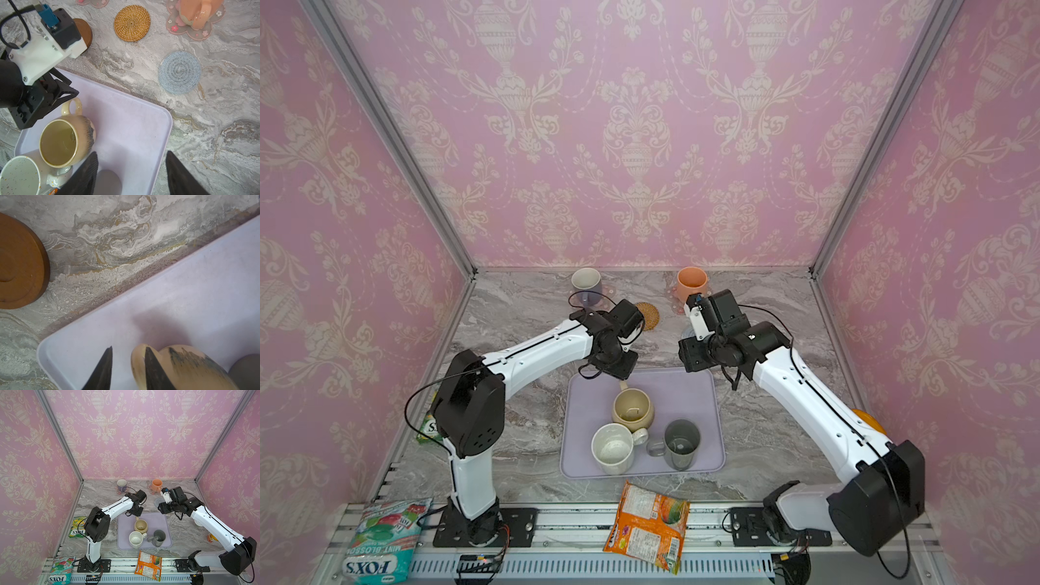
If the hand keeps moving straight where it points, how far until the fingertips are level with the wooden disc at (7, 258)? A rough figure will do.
74 millimetres
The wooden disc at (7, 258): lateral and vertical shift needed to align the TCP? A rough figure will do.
149 millimetres to the left, then 60 millimetres up
